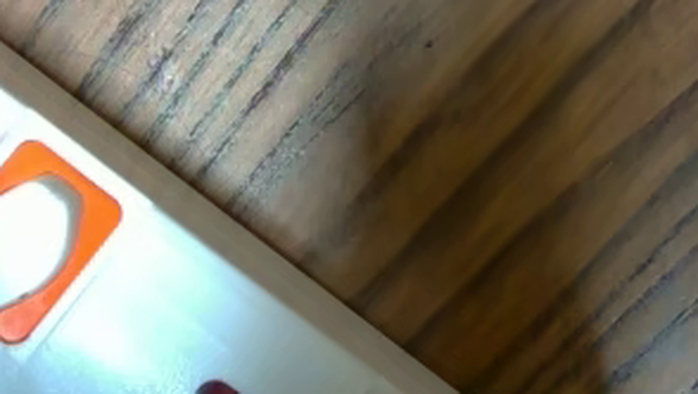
Comparing the spot at pixel (649, 345) with the strip near (143, 390), the object at greater depth is the spot at pixel (649, 345).
The depth of the spot at pixel (300, 119) is 11.1 cm.
Seen from the camera, the spot at pixel (119, 200) lies at a depth of 9.4 cm.
In camera coordinates, the spot at pixel (487, 27) has a depth of 10.8 cm.
